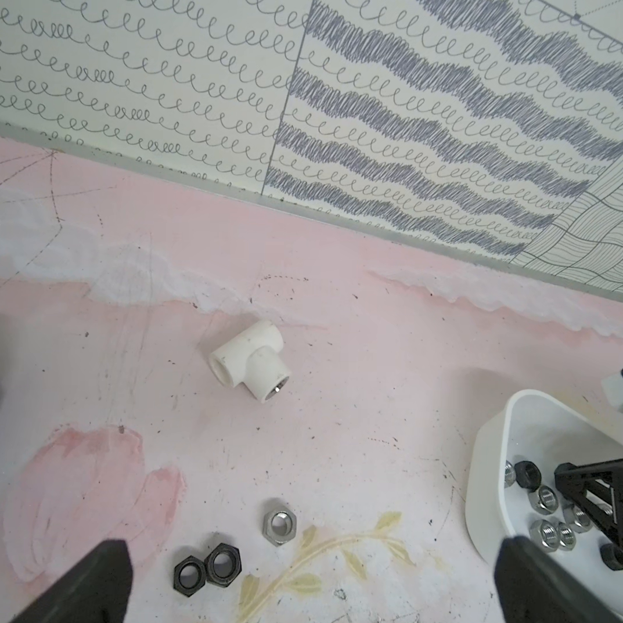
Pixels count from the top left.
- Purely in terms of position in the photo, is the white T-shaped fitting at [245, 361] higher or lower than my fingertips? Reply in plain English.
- In the photo, the white T-shaped fitting at [245, 361] appears higher than the fingertips.
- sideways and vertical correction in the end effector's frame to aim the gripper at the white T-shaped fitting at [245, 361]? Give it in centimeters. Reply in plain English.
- The alignment correction needed for the white T-shaped fitting at [245, 361] in gripper coordinates is 5.9 centimeters to the left and 7.7 centimeters down.
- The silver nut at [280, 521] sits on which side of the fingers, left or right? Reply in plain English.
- To reach the silver nut at [280, 521], the hand has to go left.
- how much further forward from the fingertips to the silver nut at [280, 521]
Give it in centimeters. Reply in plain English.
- Moving straight along its axis, the tool tip reaches the level of the silver nut at [280, 521] after 14.8 centimeters.
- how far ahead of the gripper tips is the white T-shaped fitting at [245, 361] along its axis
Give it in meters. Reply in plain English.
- Ignoring sideways offset, the white T-shaped fitting at [245, 361] is ahead of the fingertips along the approach axis by 0.226 meters.
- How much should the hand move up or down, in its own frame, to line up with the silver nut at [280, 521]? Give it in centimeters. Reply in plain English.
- The gripper's vertical error to the silver nut at [280, 521], expressed in its own frame, is 16.6 centimeters down.
